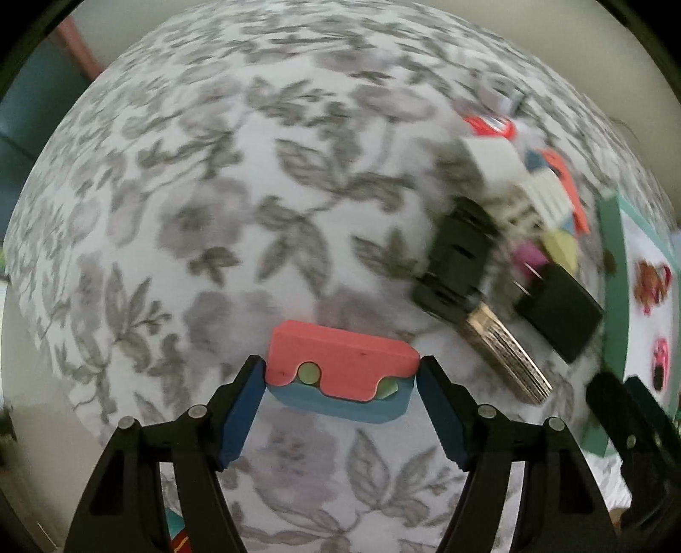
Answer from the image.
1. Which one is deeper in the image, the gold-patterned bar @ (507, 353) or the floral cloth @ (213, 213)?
The floral cloth
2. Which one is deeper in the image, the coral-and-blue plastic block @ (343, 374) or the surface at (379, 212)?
The surface at (379, 212)
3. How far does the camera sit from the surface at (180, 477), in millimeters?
46 mm
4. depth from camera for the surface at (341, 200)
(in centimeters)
14.7 cm
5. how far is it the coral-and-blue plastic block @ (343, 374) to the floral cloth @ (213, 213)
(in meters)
0.123 m
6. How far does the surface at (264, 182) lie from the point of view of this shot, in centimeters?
14.9 cm
